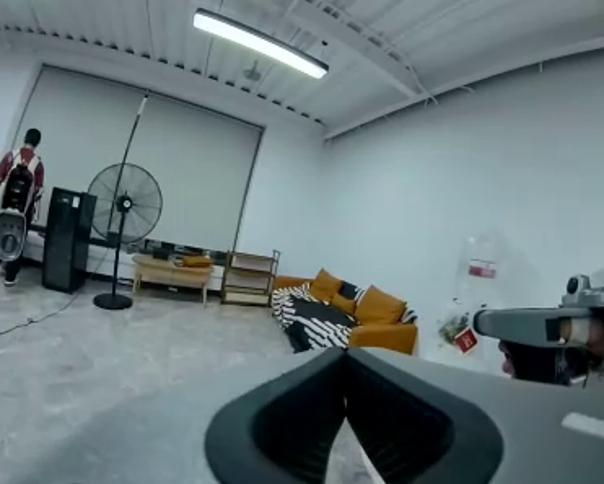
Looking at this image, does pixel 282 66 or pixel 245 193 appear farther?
pixel 245 193

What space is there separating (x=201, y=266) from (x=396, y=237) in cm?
240.6

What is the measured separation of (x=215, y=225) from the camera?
367.4 centimetres

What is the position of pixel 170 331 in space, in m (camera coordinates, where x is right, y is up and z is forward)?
(-1.247, -0.837, 2.176)

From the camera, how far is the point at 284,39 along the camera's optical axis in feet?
6.68

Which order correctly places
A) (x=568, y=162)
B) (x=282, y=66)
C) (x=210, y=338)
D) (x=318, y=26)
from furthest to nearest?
1. (x=282, y=66)
2. (x=210, y=338)
3. (x=318, y=26)
4. (x=568, y=162)

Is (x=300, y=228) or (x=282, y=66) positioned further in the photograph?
(x=300, y=228)

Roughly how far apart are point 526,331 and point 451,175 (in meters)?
2.13

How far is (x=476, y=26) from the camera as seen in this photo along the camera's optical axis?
119.1cm

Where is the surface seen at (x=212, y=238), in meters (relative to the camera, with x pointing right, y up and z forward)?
(-1.349, 0.042, 3.681)

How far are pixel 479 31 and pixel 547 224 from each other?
1.59m

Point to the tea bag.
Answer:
(463, 336)

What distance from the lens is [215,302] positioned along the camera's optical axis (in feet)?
10.78

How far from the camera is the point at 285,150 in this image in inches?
149.19

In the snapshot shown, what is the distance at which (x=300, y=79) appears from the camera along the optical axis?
8.890 feet

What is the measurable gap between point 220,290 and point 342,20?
3.53 metres

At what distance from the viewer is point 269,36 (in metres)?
1.66

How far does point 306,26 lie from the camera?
1589 millimetres
